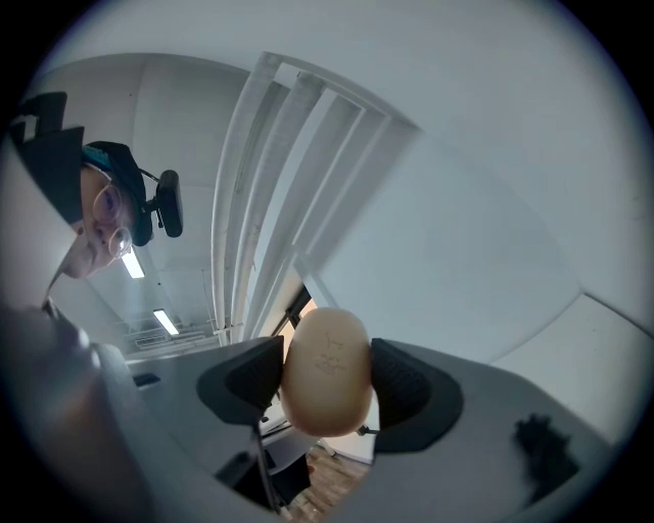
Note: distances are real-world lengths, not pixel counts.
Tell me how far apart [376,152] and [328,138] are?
0.32 meters

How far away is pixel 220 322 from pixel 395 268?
6.667 ft

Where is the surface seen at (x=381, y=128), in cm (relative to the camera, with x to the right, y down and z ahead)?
(24.3, -61.8, 55.7)

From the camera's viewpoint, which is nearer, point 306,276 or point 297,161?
point 297,161

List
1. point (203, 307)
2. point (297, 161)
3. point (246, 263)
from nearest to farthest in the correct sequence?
point (297, 161), point (246, 263), point (203, 307)

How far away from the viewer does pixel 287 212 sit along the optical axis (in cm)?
102.4

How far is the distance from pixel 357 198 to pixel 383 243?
0.850 feet

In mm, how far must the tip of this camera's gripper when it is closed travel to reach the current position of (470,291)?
579

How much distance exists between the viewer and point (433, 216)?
1.579ft

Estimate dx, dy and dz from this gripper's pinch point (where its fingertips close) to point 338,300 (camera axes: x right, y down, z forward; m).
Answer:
(0.064, 0.169, 0.768)

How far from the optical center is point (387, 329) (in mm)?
661

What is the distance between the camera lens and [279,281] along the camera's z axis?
4.279 feet

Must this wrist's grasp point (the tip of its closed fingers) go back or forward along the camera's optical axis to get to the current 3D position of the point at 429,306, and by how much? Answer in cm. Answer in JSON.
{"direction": "forward", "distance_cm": 41.5}

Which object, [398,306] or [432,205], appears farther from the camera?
[398,306]

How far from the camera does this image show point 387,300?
651 mm

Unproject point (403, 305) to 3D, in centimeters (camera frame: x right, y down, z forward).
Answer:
(31.2, 18.3, 60.0)

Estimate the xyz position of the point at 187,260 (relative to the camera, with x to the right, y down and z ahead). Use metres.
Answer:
(-2.407, -0.024, 2.092)

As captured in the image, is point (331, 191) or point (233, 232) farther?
point (233, 232)

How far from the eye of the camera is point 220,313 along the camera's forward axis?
1458 millimetres

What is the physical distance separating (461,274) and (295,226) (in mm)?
1020

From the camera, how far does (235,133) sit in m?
0.49

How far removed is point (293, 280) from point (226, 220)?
72.0cm

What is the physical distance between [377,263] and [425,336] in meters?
0.37

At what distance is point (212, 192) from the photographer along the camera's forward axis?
1.64m

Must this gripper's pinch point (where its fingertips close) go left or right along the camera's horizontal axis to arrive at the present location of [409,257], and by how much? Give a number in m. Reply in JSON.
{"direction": "right", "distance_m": 0.323}

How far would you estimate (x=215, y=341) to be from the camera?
3.60 metres

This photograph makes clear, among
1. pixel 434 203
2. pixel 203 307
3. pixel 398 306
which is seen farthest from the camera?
pixel 203 307
